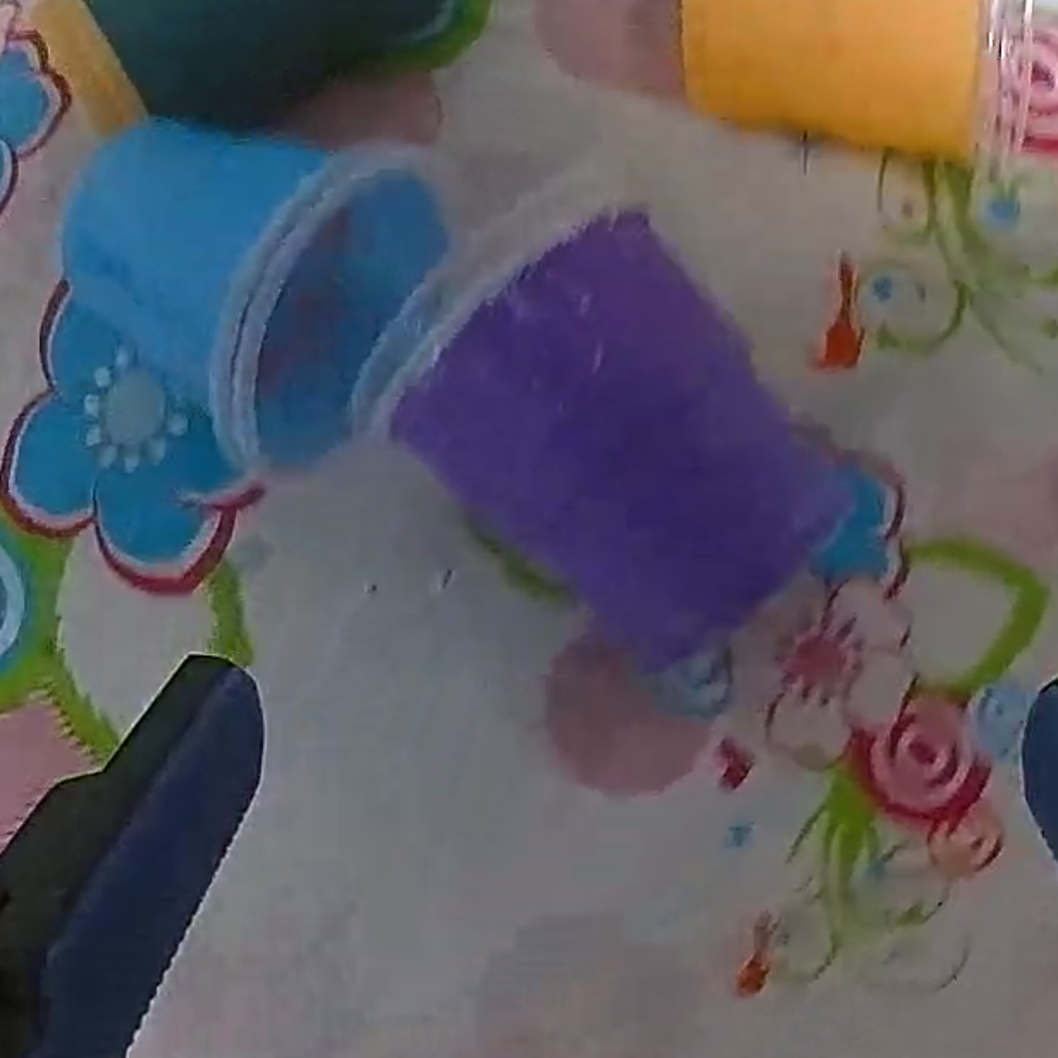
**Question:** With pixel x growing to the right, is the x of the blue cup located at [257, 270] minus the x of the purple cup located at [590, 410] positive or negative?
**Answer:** negative

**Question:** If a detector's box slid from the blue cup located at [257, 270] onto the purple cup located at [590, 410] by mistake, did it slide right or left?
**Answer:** right

